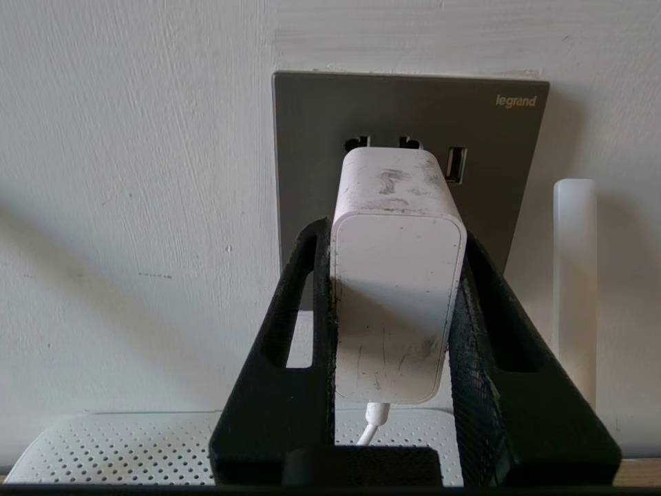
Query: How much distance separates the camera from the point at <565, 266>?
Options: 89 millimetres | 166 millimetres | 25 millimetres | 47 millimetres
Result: 166 millimetres
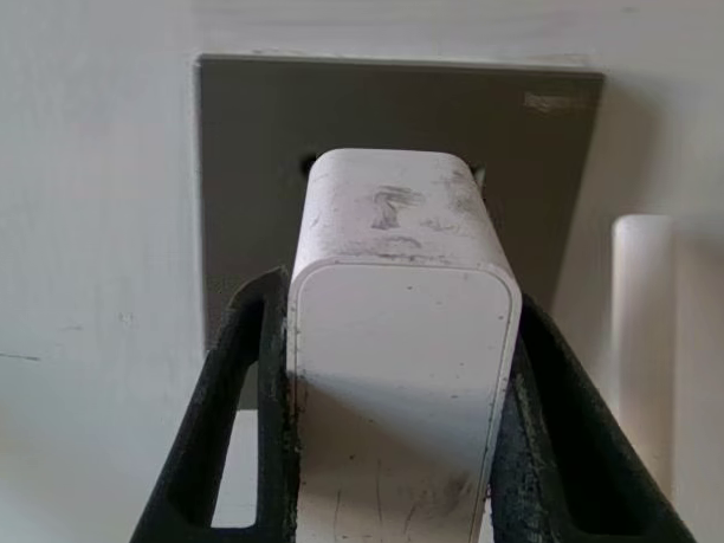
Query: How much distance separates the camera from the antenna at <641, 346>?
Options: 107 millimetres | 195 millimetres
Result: 195 millimetres
